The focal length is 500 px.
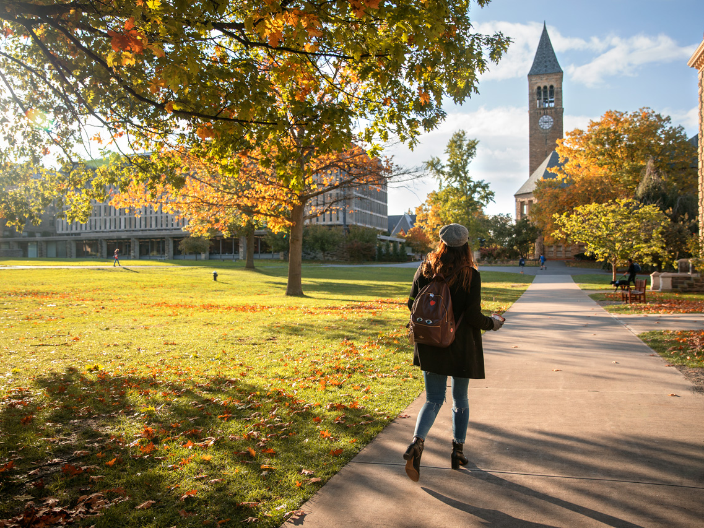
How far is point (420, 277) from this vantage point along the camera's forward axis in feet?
12.7

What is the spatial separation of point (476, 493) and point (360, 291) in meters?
22.1

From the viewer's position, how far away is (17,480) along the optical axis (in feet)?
11.7

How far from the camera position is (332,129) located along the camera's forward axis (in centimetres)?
620

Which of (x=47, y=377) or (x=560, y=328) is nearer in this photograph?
(x=47, y=377)

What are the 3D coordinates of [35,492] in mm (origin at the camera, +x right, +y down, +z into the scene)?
(-2159, 1558, 3402)

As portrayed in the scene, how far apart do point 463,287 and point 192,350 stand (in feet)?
20.8

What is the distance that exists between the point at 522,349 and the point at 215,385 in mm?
5209

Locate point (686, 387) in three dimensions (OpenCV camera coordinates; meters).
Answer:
(3.99, 1.47, 6.09)

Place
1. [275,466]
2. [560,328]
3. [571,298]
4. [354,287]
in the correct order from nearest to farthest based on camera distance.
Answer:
1. [275,466]
2. [560,328]
3. [571,298]
4. [354,287]

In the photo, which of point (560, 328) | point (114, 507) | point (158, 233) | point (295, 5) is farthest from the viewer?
point (158, 233)

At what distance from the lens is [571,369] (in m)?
7.12

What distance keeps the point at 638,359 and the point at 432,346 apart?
18.0 feet

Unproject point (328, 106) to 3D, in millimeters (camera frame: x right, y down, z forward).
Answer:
(-313, -2089, 6660)

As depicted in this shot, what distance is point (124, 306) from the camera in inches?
648

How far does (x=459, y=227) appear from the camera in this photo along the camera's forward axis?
390 cm

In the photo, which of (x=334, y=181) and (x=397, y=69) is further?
(x=334, y=181)

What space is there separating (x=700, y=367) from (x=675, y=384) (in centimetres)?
125

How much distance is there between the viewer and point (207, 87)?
6065 mm

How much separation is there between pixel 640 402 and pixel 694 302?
13.7m

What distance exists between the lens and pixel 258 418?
5.02m

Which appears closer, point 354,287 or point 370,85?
point 370,85

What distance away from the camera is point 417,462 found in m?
3.59
